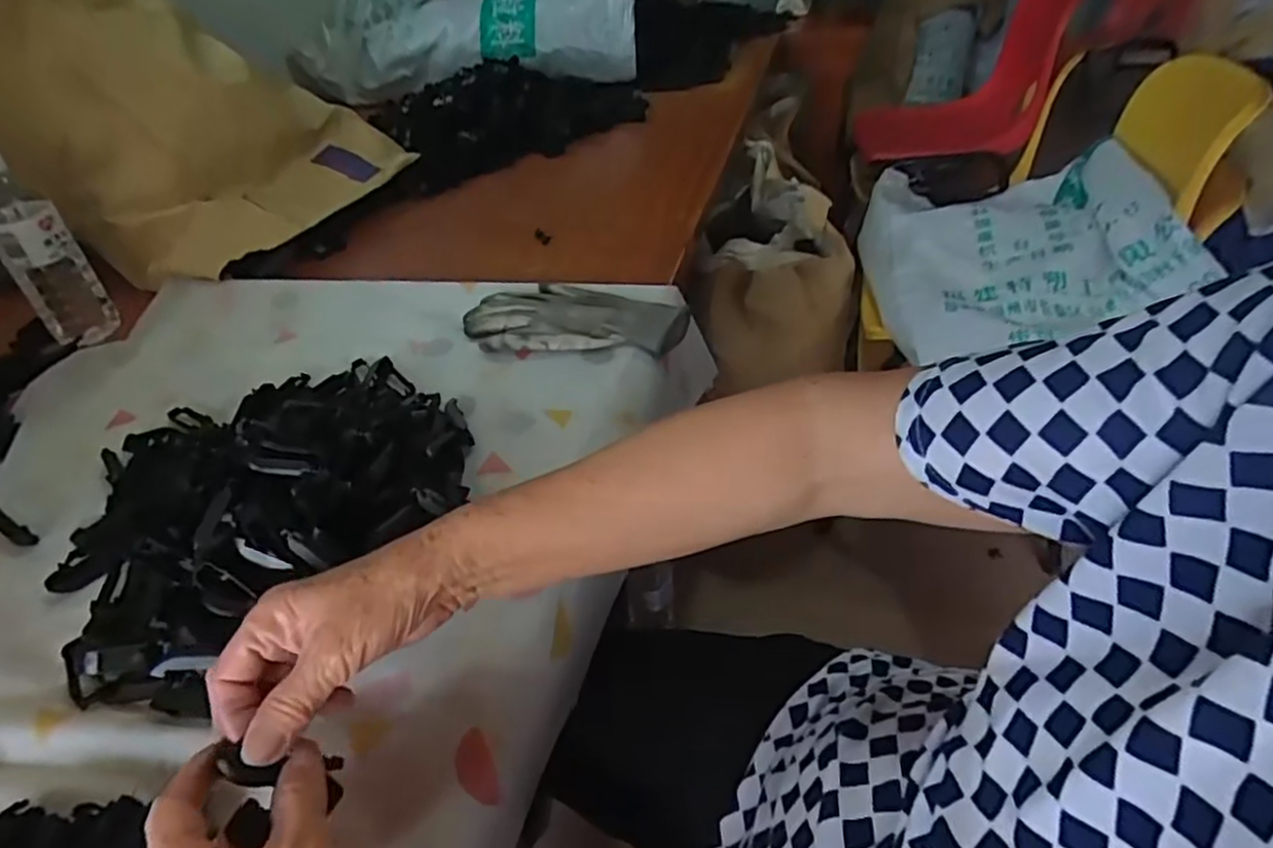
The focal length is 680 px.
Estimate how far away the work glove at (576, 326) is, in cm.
69.5
